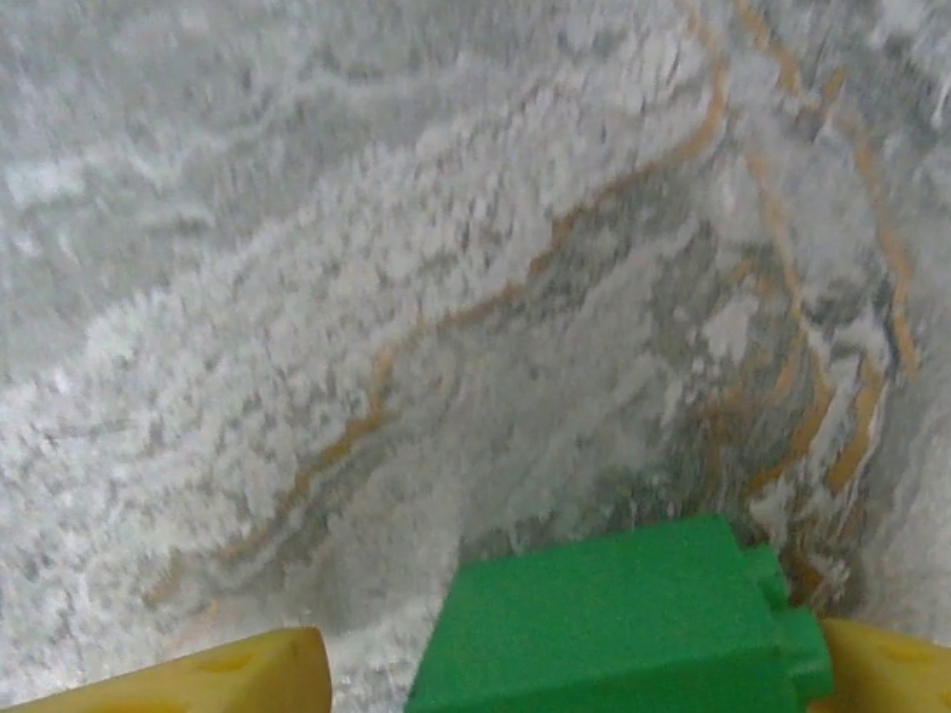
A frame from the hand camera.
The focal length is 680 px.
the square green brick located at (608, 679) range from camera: 6.9 cm
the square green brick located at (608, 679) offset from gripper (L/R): Right: 0.4 cm
